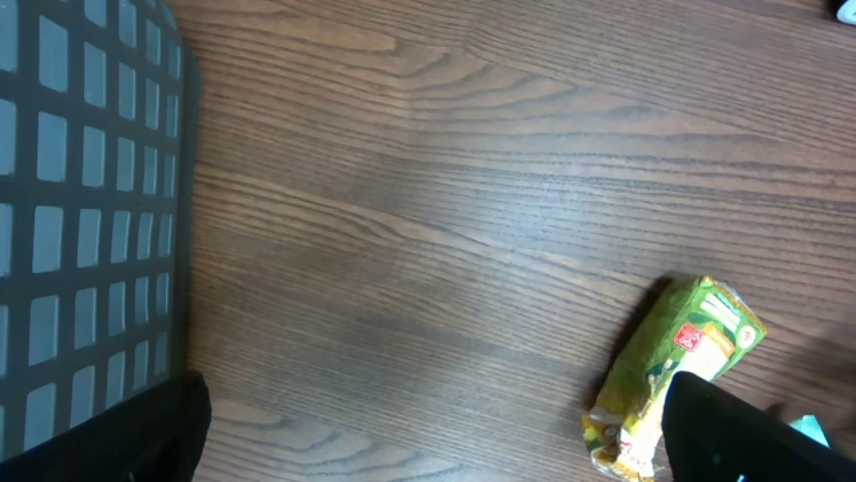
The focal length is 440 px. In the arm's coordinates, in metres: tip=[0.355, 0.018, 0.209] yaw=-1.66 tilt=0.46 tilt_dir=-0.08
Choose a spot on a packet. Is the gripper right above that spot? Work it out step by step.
Packet: at (700, 330)
Spot straight below the gripper: (429, 290)
Error right in the picture: about 0.166 m
Error up in the picture: about -0.018 m
Picture right, in the arm's axes = (cos(yaw), sin(yaw)) = (cos(-1.66), sin(-1.66)) = (-0.089, -0.996)
Picture up, in the arm's axes = (-sin(yaw), cos(yaw)) = (0.996, -0.089)
Move = error right * picture right + error up * picture up = 0.166 * (-0.089, -0.996) + (-0.018) * (0.996, -0.089) = (-0.033, -0.164) m
New position = tip + move = (0.355, 0.018) + (-0.033, -0.164) = (0.322, -0.146) m
Length of the move = sqrt((-0.033)^2 + (-0.164)^2) = 0.167 m
Lined up (within 0.02 m)? 0.167 >= 0.02, so no
